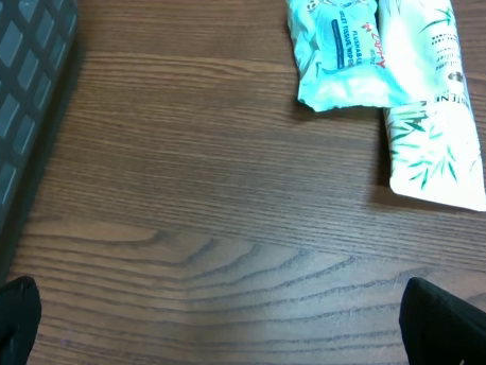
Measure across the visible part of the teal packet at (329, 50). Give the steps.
True size ≈ 6.5 cm
Edges: (295, 55), (381, 43)
Size in pixels = sqrt((381 - 295)^2 + (55 - 43)^2) = 87 px
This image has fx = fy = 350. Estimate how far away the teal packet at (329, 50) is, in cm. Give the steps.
Distance from the camera = focal length * true size / size in pixels = 350 * 6.5 / 87 = 26.1 cm
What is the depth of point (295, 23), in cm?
29.5
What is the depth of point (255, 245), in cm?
23.9
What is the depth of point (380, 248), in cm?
23.0
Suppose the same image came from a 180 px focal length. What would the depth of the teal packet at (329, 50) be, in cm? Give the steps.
Distance from the camera = focal length * true size / size in pixels = 180 * 6.5 / 87 = 13.4 cm
